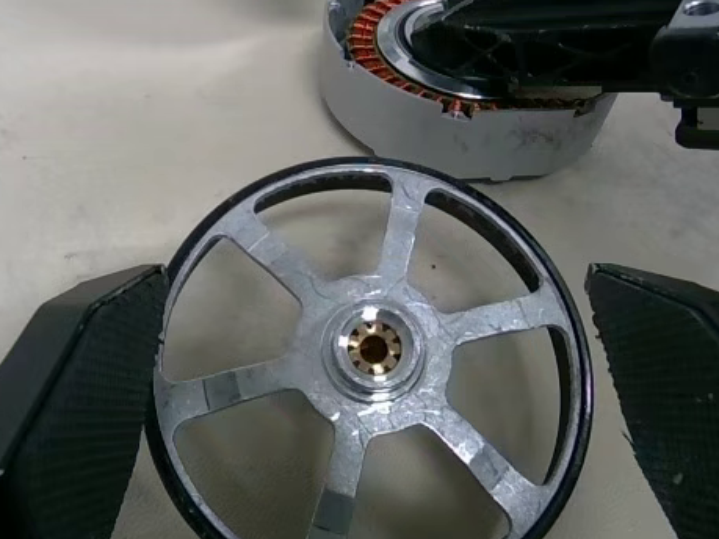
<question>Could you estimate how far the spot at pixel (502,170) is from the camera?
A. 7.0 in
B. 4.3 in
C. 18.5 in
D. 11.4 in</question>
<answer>A.</answer>
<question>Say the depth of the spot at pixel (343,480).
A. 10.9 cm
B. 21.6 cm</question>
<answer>A.</answer>
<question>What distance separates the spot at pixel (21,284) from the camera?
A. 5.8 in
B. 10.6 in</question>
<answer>A.</answer>
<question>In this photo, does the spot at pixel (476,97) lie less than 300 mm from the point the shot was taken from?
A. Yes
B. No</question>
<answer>A.</answer>
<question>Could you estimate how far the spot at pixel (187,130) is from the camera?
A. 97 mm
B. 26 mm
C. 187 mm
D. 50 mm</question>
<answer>C.</answer>
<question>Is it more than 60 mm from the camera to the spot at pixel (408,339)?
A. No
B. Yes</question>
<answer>B.</answer>
